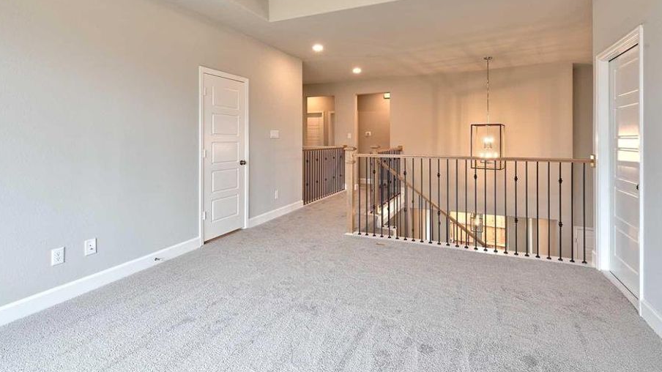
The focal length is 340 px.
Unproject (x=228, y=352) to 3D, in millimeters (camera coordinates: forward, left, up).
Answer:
(1974, 568, -933)

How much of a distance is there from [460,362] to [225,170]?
134 inches

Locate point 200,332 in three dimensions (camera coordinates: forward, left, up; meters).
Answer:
(2.20, 0.81, -0.91)

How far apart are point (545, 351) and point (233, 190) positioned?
146 inches

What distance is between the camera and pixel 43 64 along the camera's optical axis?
2538mm

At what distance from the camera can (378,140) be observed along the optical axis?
996 cm

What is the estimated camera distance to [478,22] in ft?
13.0

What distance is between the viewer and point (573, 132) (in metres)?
6.23

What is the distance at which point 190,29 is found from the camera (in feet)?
12.1

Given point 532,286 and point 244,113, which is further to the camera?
point 244,113

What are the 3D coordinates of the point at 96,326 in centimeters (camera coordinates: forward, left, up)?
(233, 151, -91)

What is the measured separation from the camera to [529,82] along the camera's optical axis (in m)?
6.25

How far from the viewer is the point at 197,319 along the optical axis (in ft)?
7.75

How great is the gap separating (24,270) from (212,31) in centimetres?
289

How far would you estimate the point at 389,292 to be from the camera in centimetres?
270

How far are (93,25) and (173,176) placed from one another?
1.47 metres

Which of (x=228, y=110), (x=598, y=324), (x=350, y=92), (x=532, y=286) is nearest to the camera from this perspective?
(x=598, y=324)

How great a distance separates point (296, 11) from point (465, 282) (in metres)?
3.36

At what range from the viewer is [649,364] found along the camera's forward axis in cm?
173

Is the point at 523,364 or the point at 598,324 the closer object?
the point at 523,364

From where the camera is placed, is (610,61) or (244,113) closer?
(610,61)

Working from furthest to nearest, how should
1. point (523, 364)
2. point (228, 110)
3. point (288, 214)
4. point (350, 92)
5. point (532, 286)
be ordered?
point (350, 92), point (288, 214), point (228, 110), point (532, 286), point (523, 364)

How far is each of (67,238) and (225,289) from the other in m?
1.26
